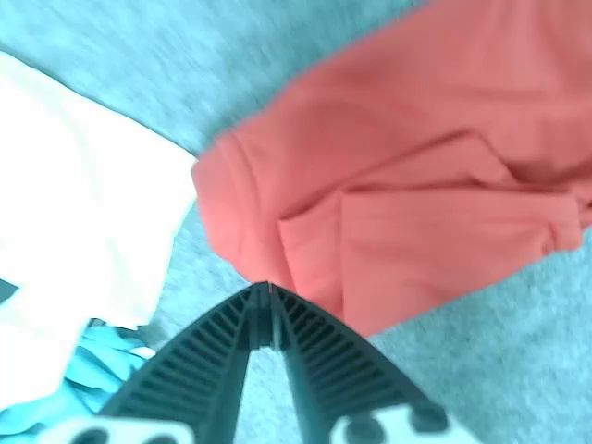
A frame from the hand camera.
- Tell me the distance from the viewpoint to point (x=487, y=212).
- Around 206 millimetres
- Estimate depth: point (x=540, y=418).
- Around 241 millimetres
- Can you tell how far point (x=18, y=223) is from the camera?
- Around 195 millimetres
